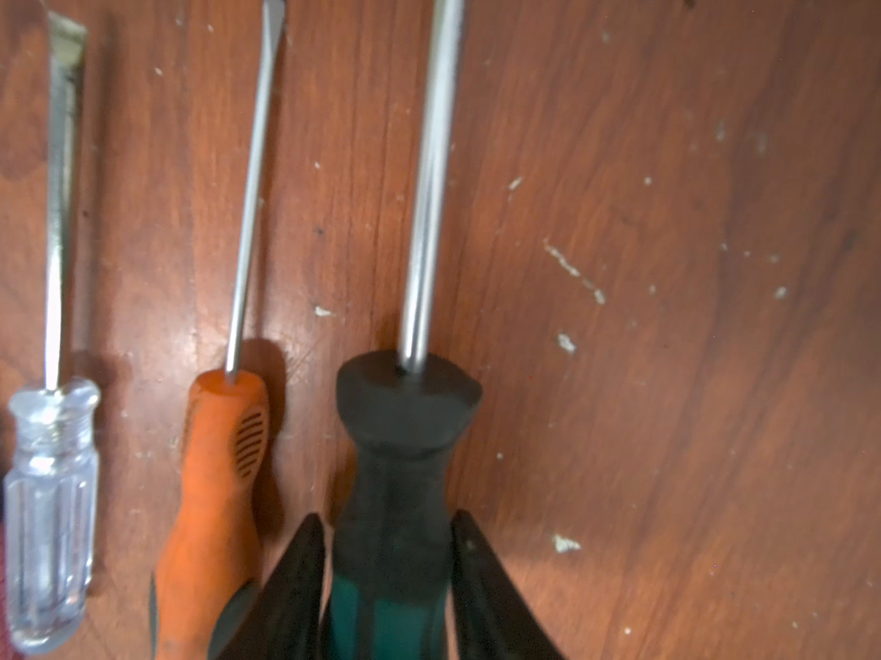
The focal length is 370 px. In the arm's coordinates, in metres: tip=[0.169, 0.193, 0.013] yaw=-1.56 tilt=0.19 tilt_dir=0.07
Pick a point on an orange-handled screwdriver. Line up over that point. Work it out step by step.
Orange-handled screwdriver: at (215, 502)
Where the gripper would land: (397, 537)
Error right in the image ≈ -0.041 m
Error up in the image ≈ 0.017 m
Image right, in the arm's axes = (cos(yaw), sin(yaw)) = (cos(-1.56), sin(-1.56)) = (0.011, -1.000)
Image up, in the arm's axes = (-sin(yaw), cos(yaw)) = (1.000, 0.011)
Move = error right × image right + error up × image up = -0.041 × (0.011, -1.000) + 0.017 × (1.000, 0.011) = (0.017, 0.041) m
Goal = tip + move = (0.169, 0.193) + (0.017, 0.041) = (0.186, 0.234) m
Distance to move = √(0.017² + 0.041²) = 0.044 m
Lined up before moving (within 0.02 m)? 0.044 ≥ 0.02, so no
